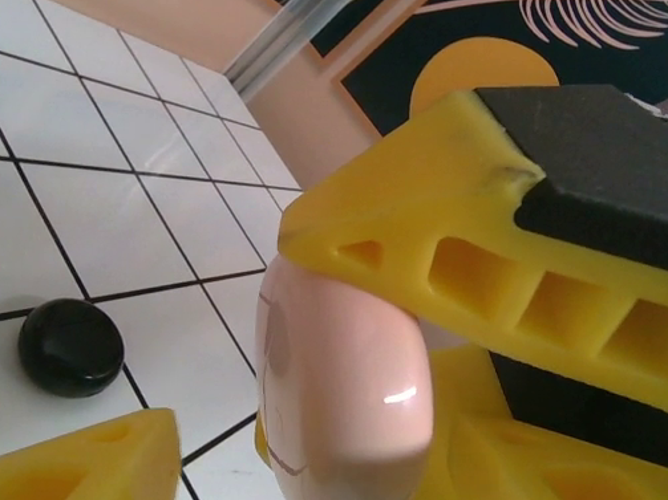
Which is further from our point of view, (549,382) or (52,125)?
(52,125)

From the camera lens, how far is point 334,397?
0.073 metres

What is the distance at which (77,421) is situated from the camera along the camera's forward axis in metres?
0.234

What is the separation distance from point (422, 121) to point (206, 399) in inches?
10.37

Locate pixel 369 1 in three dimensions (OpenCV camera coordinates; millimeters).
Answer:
(48, -333, 700)

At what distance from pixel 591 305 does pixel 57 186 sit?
1.062ft

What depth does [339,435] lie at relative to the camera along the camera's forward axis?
7.2 cm

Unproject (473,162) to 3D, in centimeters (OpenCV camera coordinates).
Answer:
(1.8, -1.1, 6.7)

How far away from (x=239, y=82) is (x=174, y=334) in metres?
0.525

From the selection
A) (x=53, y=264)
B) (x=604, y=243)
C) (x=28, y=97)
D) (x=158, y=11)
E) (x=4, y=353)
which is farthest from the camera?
(x=158, y=11)

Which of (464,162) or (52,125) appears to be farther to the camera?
(52,125)

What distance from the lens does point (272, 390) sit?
3.42 inches

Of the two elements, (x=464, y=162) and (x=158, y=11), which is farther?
(x=158, y=11)

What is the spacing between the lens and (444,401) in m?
0.125

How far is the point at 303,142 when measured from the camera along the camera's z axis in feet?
2.435

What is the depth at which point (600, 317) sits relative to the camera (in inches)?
2.70

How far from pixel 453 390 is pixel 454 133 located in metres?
0.074

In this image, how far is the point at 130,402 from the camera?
26.4 centimetres

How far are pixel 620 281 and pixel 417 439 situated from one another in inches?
1.32

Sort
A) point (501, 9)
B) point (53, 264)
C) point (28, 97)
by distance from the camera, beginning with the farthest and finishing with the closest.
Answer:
point (501, 9)
point (28, 97)
point (53, 264)

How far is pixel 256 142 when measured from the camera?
63.9 centimetres

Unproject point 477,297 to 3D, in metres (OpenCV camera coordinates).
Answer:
(0.020, 0.007, 0.075)

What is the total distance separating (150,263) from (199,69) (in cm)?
37.7
